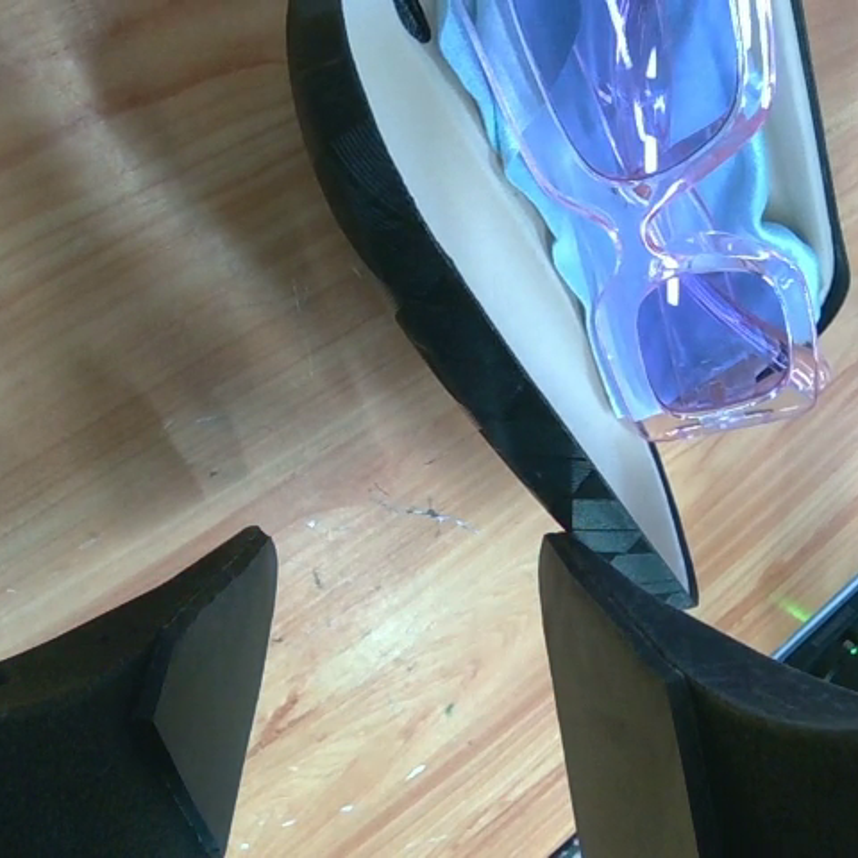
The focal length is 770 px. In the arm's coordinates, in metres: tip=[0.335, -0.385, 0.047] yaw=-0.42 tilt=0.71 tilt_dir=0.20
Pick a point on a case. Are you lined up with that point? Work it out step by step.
Case: at (528, 406)
Spot straight below the gripper: (322, 462)
Error right in the image: about 0.005 m
Error up in the image: about 0.036 m
Image right, in the arm's axes = (cos(yaw), sin(yaw)) = (cos(-0.42), sin(-0.42)) = (0.913, -0.408)
Image up, in the arm's axes = (-sin(yaw), cos(yaw)) = (0.408, 0.913)
Move = error right * image right + error up * image up = 0.005 * (0.913, -0.408) + 0.036 * (0.408, 0.913) = (0.019, 0.031) m
Goal = tip + move = (0.335, -0.385) + (0.019, 0.031) = (0.354, -0.354) m
Distance to move = sqrt(0.019^2 + 0.031^2) = 0.036 m
Lined up (within 0.02 m)? 0.036 >= 0.02, so no
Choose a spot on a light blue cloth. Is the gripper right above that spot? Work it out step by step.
Light blue cloth: at (731, 192)
Spot straight below the gripper: (322, 462)
Error right in the image: about 0.071 m
Error up in the image: about 0.059 m
Image right, in the arm's axes = (cos(yaw), sin(yaw)) = (cos(-0.42), sin(-0.42)) = (0.913, -0.408)
Image up, in the arm's axes = (-sin(yaw), cos(yaw)) = (0.408, 0.913)
Move = error right * image right + error up * image up = 0.071 * (0.913, -0.408) + 0.059 * (0.408, 0.913) = (0.089, 0.025) m
Goal = tip + move = (0.335, -0.385) + (0.089, 0.025) = (0.424, -0.360) m
Distance to move = sqrt(0.089^2 + 0.025^2) = 0.092 m
Lined up (within 0.02 m)? 0.092 >= 0.02, so no
